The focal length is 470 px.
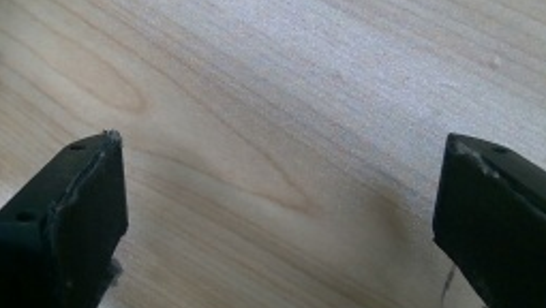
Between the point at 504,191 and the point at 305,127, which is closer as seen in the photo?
the point at 504,191

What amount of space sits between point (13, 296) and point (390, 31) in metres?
0.103

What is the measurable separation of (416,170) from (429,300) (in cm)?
3.1

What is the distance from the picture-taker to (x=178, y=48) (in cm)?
11.8

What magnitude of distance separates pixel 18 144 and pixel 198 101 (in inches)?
1.83

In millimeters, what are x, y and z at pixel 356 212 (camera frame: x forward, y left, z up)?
(115, -20, -14)

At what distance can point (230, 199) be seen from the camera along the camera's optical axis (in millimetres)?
114

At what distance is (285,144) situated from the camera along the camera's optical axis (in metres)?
0.116

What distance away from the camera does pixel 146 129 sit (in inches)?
4.52

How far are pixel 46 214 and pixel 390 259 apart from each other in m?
0.080

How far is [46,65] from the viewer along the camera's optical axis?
0.116 m

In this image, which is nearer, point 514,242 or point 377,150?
point 514,242

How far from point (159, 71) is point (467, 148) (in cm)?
7.4

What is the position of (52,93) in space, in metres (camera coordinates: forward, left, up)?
(0.115, 0.056, 0.016)

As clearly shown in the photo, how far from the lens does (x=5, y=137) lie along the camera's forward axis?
0.113 meters

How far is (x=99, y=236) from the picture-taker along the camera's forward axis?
0.261 ft

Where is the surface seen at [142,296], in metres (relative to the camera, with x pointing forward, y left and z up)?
(0.109, 0.031, -0.034)

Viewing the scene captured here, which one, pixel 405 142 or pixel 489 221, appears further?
pixel 405 142

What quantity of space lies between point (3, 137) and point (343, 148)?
0.085 meters

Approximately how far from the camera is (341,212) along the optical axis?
0.376ft

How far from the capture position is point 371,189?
0.380 feet
